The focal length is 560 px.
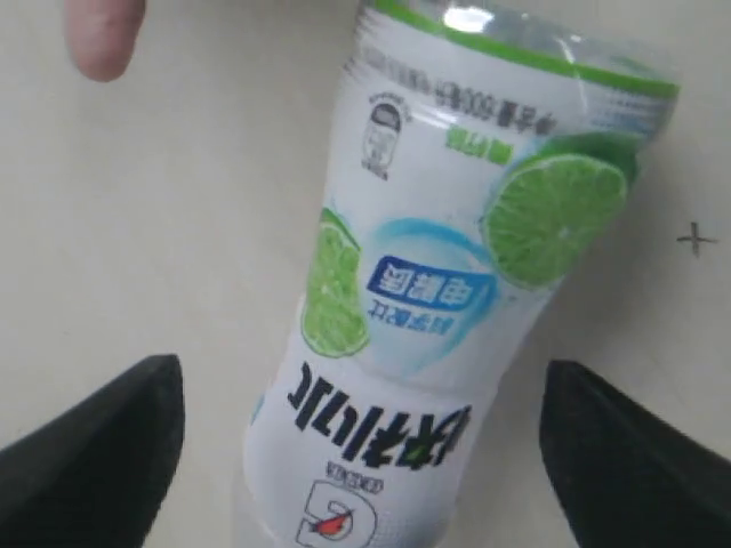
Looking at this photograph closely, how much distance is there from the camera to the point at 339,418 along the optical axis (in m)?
0.139

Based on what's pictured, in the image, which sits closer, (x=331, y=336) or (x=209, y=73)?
(x=331, y=336)

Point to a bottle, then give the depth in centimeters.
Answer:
[434,287], 11.7 centimeters

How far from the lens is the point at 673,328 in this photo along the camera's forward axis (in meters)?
0.167

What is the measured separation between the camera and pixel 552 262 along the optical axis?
0.115 metres

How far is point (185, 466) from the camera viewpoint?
0.868ft

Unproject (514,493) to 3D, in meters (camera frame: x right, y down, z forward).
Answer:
(0.055, 0.089, 0.207)

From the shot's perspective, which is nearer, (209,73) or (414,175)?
(414,175)

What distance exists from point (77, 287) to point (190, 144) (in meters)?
0.093

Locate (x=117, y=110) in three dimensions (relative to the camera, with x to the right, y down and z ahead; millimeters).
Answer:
(-89, -50, 205)

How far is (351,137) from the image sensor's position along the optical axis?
0.118 meters

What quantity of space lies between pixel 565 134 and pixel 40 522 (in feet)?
0.319

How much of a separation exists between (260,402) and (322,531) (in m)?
0.038

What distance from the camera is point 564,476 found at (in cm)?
10.8

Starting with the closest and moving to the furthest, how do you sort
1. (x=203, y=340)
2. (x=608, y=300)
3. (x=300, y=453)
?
(x=300, y=453) → (x=608, y=300) → (x=203, y=340)

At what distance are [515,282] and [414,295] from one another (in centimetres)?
2.1

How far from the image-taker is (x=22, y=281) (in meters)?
0.255

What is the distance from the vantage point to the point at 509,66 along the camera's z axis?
97 millimetres
